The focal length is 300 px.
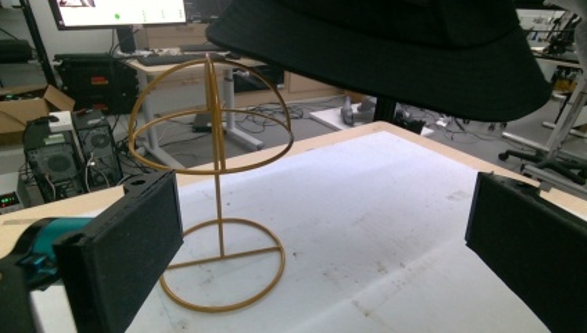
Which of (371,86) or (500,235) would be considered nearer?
(500,235)

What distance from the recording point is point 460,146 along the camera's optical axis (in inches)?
95.39

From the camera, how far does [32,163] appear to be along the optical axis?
129.4 centimetres

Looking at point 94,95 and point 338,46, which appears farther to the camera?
point 94,95

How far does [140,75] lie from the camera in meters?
1.650

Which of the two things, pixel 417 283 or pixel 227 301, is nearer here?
pixel 227 301

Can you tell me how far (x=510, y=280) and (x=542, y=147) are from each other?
2.854 m

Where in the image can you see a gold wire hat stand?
(218,188)

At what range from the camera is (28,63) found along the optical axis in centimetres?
248.2

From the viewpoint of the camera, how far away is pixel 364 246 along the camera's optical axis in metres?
0.436

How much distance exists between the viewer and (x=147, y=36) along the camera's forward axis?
217.3 cm

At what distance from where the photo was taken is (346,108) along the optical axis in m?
2.673

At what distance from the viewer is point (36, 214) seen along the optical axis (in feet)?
1.605

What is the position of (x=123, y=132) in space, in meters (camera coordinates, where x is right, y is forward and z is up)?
(-1.279, 2.251, 0.256)

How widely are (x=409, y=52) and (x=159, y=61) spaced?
154.7cm

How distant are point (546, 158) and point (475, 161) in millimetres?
1900

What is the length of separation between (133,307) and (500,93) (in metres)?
0.259

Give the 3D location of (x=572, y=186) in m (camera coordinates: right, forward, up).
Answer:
(1.789, 1.916, -0.129)
